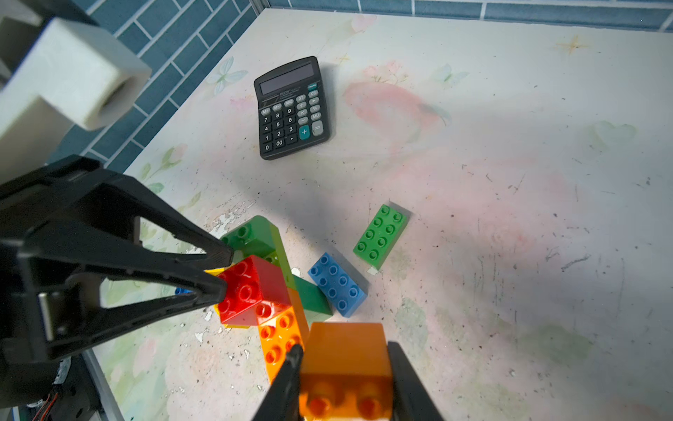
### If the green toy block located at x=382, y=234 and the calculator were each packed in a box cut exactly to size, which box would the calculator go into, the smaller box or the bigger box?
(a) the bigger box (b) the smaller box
a

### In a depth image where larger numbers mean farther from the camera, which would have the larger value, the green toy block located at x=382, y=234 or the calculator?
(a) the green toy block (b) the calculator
b

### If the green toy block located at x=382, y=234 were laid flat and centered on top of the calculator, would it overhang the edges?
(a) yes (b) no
b

